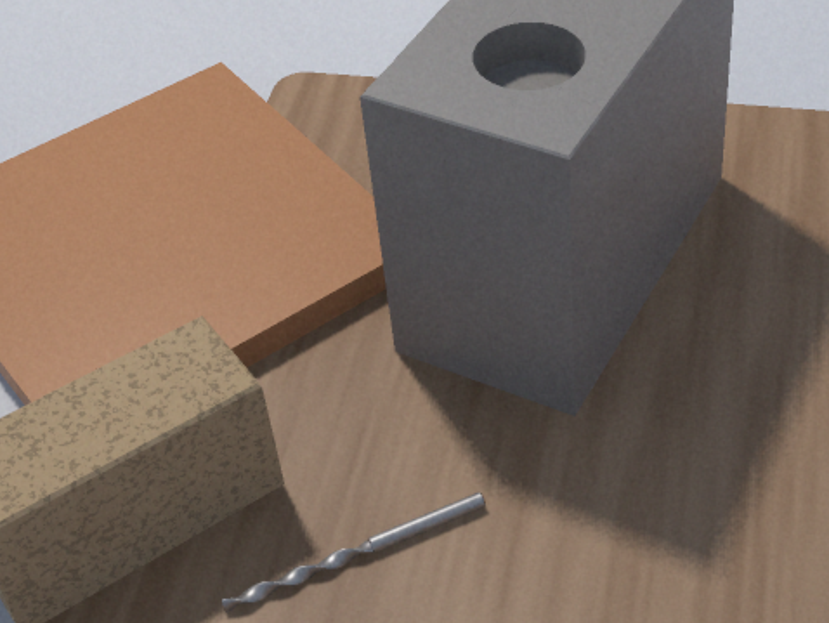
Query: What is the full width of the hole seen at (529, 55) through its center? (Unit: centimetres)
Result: 2.4
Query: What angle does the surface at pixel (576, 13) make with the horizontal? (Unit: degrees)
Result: 0
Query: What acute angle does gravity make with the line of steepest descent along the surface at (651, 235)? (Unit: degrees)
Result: 0
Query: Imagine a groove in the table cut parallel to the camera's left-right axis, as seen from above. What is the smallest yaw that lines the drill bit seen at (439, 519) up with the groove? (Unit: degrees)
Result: 23
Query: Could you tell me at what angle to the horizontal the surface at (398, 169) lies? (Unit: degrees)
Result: 90
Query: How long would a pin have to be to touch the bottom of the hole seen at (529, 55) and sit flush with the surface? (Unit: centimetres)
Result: 1.0
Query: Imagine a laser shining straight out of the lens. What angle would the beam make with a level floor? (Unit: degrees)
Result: 46
